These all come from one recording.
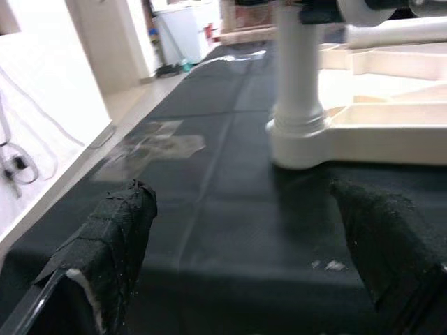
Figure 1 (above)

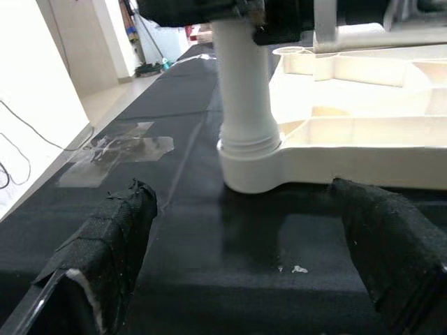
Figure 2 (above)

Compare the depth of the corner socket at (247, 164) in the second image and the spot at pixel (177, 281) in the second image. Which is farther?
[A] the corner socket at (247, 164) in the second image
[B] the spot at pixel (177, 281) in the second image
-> A
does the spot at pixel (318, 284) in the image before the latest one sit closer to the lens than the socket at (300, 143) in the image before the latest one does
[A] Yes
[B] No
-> A
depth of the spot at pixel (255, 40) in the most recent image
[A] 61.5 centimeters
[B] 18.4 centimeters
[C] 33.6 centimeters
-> B
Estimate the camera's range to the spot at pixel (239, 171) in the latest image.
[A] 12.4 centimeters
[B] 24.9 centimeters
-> B
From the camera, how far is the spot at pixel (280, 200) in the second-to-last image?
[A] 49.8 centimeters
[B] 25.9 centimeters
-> B
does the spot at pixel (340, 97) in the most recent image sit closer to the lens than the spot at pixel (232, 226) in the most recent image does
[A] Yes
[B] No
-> B
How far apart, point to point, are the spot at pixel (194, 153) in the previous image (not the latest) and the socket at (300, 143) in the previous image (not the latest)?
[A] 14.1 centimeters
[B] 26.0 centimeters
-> A
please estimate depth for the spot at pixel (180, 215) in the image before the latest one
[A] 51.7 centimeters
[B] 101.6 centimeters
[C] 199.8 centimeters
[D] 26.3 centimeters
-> D
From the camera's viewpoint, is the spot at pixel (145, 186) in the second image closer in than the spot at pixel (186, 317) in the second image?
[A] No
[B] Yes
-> B
